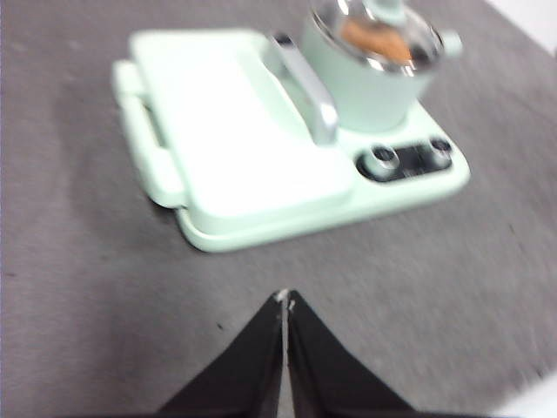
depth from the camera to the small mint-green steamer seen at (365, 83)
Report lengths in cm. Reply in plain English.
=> In camera coordinates, the small mint-green steamer seen at (365, 83) has a depth of 41.4 cm.
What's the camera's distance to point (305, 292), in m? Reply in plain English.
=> Point (305, 292) lies at roughly 0.390 m from the camera.
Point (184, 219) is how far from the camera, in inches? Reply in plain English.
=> From the lens, point (184, 219) is about 13.5 in away.
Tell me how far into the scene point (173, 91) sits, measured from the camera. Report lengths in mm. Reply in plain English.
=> From the lens, point (173, 91) is about 387 mm away.
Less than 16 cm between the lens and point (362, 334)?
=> no
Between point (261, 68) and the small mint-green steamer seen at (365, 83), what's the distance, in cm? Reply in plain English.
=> Measured point to point, point (261, 68) and the small mint-green steamer seen at (365, 83) are 11.8 cm apart.
